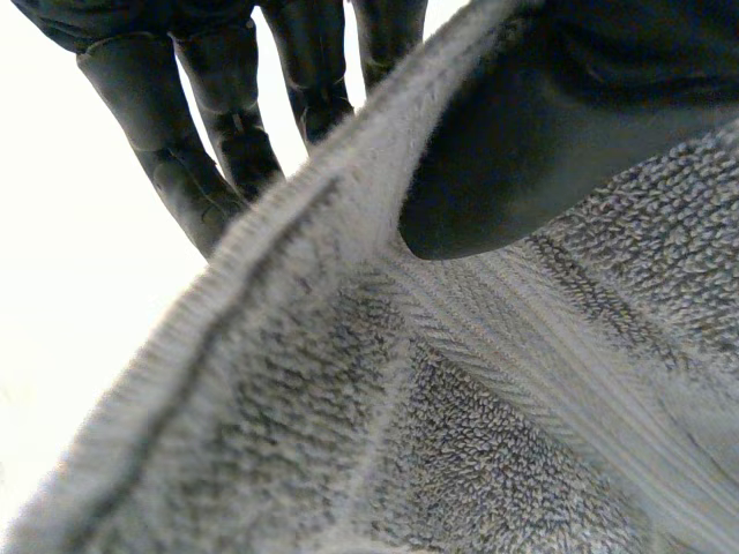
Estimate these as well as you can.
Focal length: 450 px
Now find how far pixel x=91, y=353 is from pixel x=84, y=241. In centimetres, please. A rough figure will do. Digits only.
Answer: 15
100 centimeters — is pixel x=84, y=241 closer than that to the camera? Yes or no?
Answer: Yes
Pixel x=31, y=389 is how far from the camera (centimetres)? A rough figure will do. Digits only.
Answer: 56
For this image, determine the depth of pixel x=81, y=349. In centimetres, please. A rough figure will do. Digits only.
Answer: 59
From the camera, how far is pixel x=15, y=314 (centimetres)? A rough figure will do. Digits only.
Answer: 57
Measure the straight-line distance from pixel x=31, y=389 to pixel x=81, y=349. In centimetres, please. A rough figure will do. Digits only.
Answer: 7
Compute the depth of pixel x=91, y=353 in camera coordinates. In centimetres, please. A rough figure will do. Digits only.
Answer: 59
